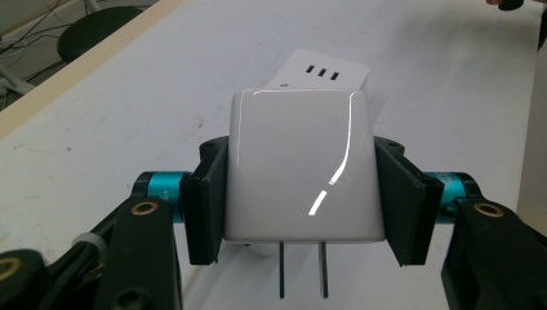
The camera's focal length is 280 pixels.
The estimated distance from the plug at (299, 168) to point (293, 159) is 3 millimeters.
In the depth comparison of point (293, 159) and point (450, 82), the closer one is point (293, 159).
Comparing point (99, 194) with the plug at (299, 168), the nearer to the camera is the plug at (299, 168).
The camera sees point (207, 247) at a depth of 66 millimeters.
